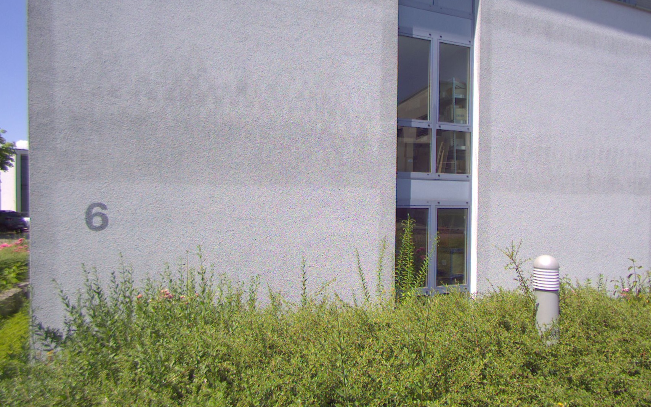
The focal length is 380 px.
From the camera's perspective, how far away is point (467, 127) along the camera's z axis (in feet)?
25.7

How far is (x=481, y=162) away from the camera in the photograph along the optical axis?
7.76 m

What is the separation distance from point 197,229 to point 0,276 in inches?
237

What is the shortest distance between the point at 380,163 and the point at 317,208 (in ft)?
4.82

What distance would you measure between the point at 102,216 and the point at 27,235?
0.92 m

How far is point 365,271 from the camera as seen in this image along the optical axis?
6.93 metres

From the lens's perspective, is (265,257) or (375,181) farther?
(375,181)

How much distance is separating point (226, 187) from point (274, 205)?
825mm

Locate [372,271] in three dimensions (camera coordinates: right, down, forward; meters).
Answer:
(0.87, 1.21, 6.91)

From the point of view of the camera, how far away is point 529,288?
8261 millimetres

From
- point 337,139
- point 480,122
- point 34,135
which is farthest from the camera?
point 480,122

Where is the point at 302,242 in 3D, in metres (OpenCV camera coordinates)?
(-0.39, 0.65, 6.49)

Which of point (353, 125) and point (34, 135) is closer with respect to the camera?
point (34, 135)

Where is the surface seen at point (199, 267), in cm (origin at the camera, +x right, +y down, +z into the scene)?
(-198, 97, 588)

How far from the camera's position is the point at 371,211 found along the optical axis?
6.91m

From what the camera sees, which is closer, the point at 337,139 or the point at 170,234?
the point at 170,234

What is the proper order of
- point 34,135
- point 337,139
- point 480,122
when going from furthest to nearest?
point 480,122 > point 337,139 > point 34,135

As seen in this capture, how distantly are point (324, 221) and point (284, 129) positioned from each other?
166 cm

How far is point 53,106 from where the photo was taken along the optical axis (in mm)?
5226

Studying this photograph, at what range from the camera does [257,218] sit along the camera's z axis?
244 inches

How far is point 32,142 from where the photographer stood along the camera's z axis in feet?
16.9

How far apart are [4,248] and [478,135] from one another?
1141 centimetres

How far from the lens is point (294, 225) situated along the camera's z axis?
6414 millimetres
